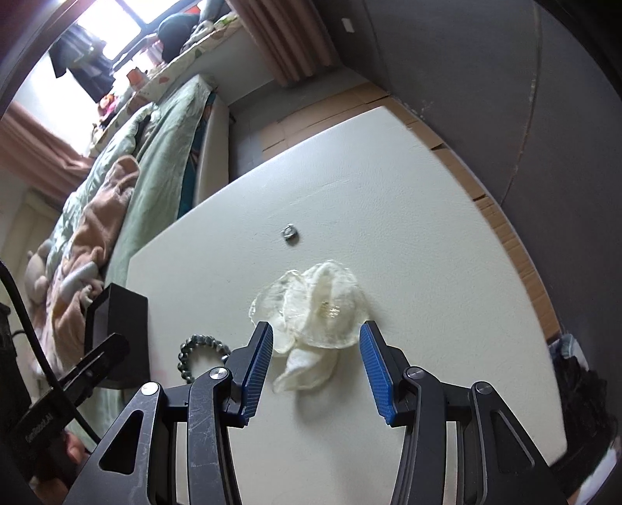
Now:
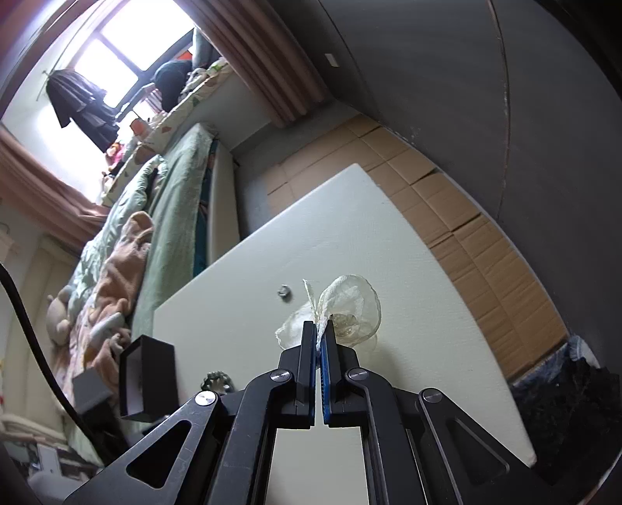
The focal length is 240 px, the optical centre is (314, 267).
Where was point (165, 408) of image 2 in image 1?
[135, 372]
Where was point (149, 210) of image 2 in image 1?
[137, 156]
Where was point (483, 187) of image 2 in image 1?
[492, 169]
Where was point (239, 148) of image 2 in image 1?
[238, 104]
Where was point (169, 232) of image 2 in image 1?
[155, 175]
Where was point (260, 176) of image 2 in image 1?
[256, 132]
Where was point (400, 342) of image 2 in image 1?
[440, 301]
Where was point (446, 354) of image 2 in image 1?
[493, 321]
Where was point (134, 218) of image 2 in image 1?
[119, 163]
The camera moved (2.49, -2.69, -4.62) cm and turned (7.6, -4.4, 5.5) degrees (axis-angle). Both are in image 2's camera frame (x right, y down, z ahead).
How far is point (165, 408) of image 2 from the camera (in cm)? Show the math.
Match in image 1: (135, 372)
Lens distortion: too large to triangulate
Estimated depth ~ 22.7 cm
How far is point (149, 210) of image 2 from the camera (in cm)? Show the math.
Match in image 1: (137, 156)
Lens distortion: too large to triangulate
Estimated depth ~ 69.9 cm
